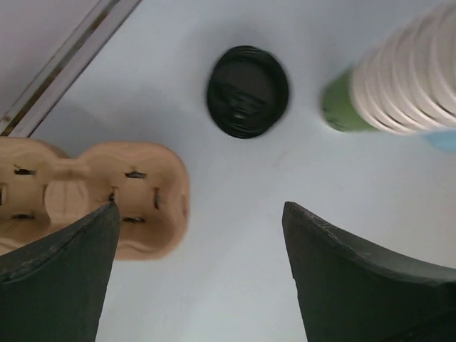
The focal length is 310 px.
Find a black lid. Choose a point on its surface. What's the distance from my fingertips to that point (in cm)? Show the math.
Where the fingertips would meet: at (200, 208), depth ~ 14.9 cm
Black lid: at (247, 90), depth ~ 33.1 cm
Ahead = object depth - fingertip depth = 33.1 - 14.9 = 18.2 cm
Right of the fingertips ~ 4.9 cm
Down from the fingertips ~ -10.6 cm
Straight-line distance = sqrt(ahead**2 + right**2 + down**2) = sqrt(18.2**2 + 4.9**2 + (-10.6)**2) = 21.6 cm
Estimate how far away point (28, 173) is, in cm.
28.8
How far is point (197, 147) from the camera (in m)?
0.36
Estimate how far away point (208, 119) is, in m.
0.36
